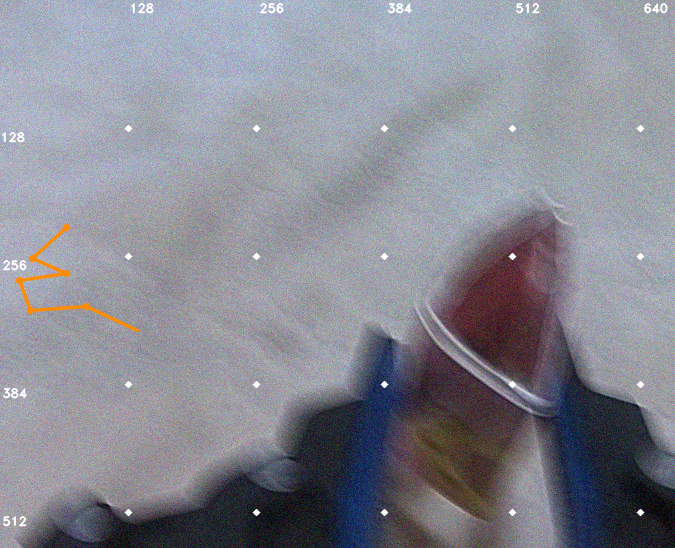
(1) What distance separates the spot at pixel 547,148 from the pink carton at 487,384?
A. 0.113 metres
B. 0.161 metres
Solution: B.
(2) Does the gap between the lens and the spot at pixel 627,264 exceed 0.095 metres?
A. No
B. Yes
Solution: B.
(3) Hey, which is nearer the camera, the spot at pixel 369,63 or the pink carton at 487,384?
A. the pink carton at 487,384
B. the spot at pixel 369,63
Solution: A.
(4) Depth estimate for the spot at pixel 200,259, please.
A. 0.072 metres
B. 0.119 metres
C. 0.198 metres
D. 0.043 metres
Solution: C.
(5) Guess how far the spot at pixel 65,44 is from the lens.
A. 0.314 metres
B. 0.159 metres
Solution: A.
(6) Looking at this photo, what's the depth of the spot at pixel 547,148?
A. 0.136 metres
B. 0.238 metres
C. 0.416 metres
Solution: B.
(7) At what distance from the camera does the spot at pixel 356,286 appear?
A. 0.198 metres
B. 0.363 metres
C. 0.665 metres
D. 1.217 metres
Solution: A.
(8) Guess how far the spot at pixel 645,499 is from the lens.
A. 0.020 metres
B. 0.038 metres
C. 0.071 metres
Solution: C.
